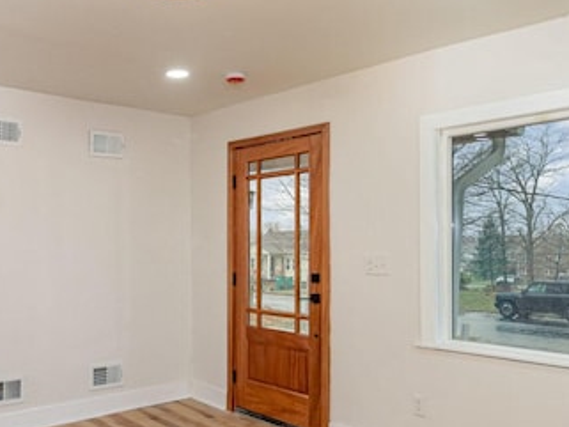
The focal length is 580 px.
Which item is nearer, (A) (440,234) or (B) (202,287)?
(A) (440,234)

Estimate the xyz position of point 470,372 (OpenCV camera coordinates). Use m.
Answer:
(1.06, 0.94, 3.45)

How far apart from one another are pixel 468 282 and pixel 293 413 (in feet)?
5.38

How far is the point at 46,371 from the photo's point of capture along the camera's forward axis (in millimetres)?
4249

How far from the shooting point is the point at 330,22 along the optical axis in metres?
3.20

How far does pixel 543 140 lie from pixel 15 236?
3.57 meters

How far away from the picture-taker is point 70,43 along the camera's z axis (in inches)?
130

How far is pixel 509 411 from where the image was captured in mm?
3286

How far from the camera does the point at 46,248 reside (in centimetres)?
433

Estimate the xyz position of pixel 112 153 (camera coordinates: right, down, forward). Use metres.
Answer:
(-1.47, -0.51, 4.79)

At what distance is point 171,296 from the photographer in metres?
5.15

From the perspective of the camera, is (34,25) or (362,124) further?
(362,124)

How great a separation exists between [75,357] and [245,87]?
2.52 metres

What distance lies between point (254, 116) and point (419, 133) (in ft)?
4.96

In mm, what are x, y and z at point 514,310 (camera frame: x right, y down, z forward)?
(1303, 575, 3485)

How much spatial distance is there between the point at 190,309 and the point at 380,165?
2329 millimetres

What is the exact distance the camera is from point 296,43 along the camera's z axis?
11.4 feet

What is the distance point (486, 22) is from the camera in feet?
10.8

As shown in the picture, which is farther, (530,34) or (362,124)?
(362,124)

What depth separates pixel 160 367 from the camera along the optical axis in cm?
501

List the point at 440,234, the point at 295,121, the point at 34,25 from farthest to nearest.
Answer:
the point at 295,121
the point at 440,234
the point at 34,25

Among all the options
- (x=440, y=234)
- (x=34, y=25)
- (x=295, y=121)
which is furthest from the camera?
(x=295, y=121)

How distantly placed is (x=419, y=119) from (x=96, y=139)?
2553mm
